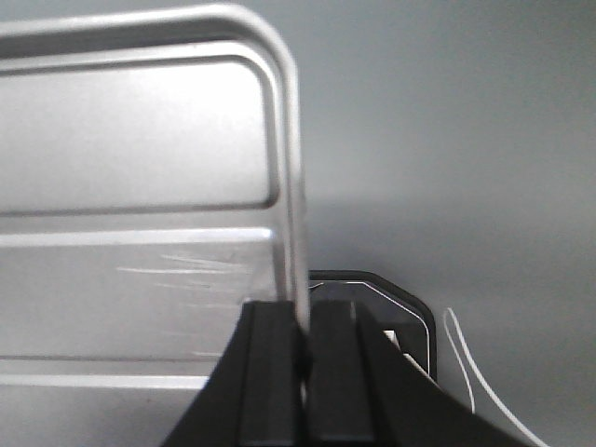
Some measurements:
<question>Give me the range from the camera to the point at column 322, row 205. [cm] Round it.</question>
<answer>107 cm</answer>
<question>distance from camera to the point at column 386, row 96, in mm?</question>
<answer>982 mm</answer>
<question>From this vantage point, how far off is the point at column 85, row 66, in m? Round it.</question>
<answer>0.13 m</answer>
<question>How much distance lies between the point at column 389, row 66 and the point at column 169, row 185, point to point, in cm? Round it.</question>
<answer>91 cm</answer>
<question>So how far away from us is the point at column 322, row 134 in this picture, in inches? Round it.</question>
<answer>41 in</answer>
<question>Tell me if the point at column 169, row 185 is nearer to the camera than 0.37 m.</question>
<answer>yes</answer>
